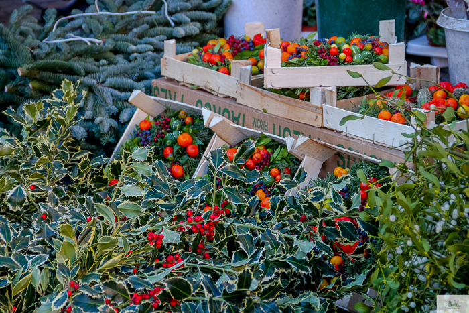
the green leaf seen at (179, 288)_width:
0.03 metres
estimated 3D distance, the green leaf seen at (179, 288) to the wooden crate seen at (335, 72):
0.88 metres
viewer distance to the green leaf seen at (179, 288):
0.97 metres
the wooden crate seen at (335, 72) real-world length:
0.38 metres
